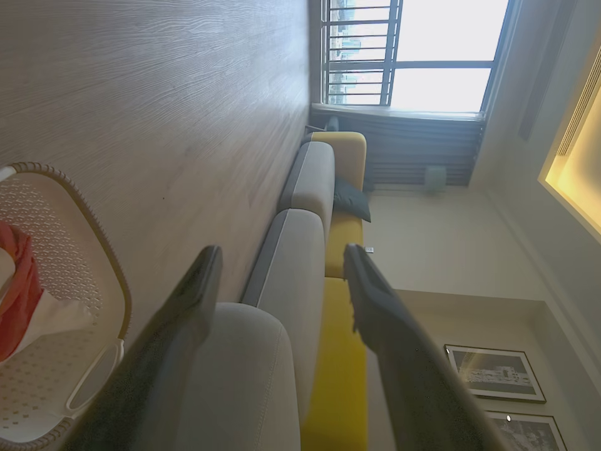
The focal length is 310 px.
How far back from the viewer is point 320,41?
10.924 feet

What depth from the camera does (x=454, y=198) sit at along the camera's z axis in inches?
158.14

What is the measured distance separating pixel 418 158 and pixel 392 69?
1174mm

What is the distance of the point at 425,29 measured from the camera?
353.6cm

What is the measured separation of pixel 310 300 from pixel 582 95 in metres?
3.33

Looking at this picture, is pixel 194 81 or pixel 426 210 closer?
pixel 194 81

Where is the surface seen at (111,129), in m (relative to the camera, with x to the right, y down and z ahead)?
(-0.384, -0.194, 0.596)

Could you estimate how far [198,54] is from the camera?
36.05 inches

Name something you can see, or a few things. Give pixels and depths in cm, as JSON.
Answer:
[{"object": "seat", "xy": [243, 376], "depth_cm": 67.1}, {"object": "basket", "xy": [109, 269], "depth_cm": 44.0}]

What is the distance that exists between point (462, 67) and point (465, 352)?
10.962 ft

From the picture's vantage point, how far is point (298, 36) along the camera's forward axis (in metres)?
2.56

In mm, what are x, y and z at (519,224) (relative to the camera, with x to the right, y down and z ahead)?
(2539, -13, 3583)

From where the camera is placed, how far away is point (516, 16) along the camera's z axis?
10.355 ft

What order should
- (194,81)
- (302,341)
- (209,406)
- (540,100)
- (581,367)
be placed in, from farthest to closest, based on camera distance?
(540,100)
(581,367)
(302,341)
(194,81)
(209,406)

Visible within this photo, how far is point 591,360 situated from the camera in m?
2.30

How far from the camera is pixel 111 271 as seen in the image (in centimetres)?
44.3

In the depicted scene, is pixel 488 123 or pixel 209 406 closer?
pixel 209 406

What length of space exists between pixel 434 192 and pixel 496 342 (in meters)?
2.01
